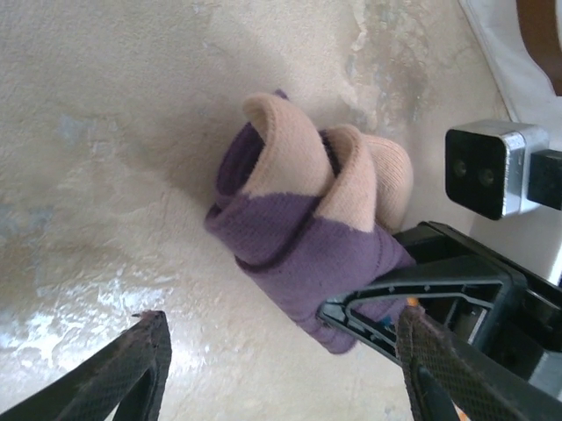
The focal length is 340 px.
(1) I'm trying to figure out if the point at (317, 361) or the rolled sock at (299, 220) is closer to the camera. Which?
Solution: The rolled sock at (299, 220).
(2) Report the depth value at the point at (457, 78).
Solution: 252 millimetres.
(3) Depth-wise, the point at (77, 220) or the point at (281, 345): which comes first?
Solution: The point at (77, 220).
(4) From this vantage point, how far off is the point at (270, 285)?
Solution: 126 millimetres.
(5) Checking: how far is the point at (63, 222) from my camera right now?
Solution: 105 millimetres.
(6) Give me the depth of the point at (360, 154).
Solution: 120 millimetres.
